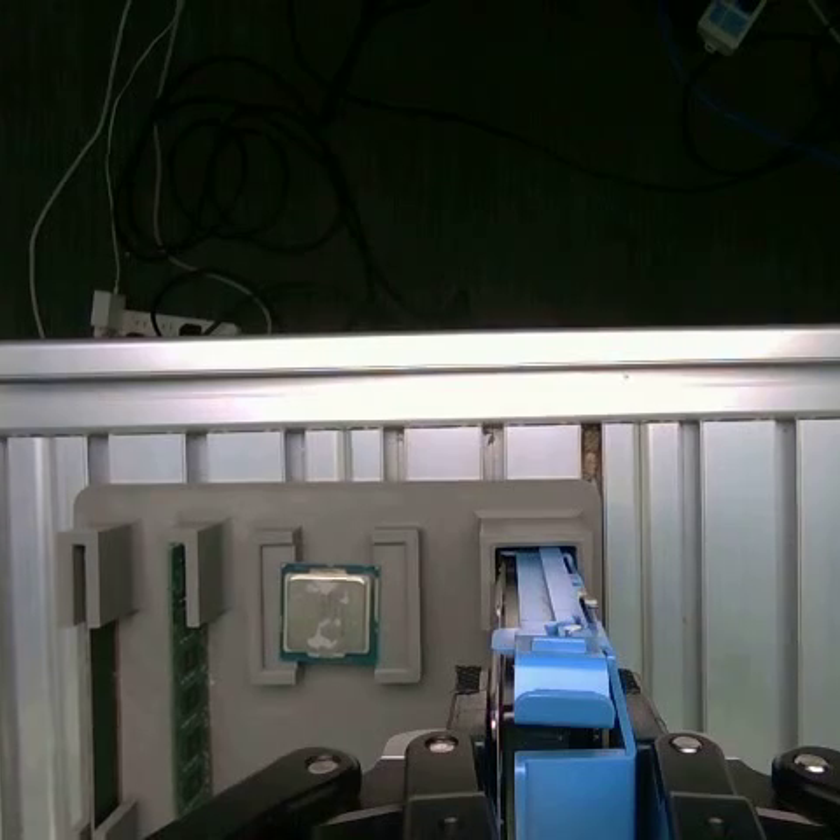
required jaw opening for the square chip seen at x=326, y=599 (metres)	0.034
